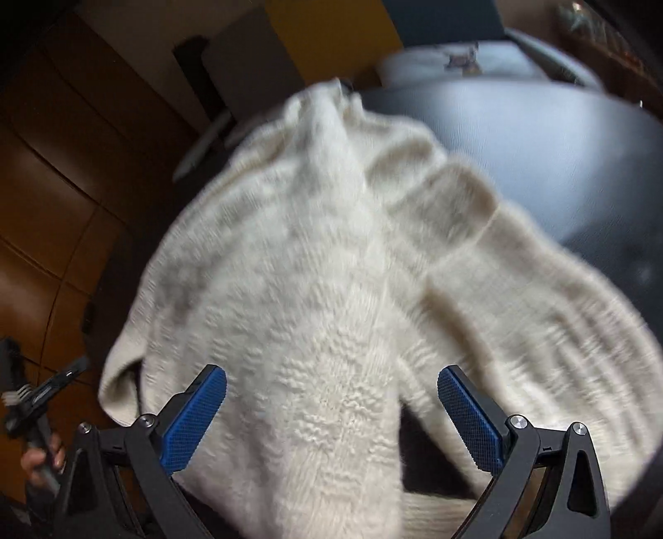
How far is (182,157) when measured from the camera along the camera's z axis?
1.078m
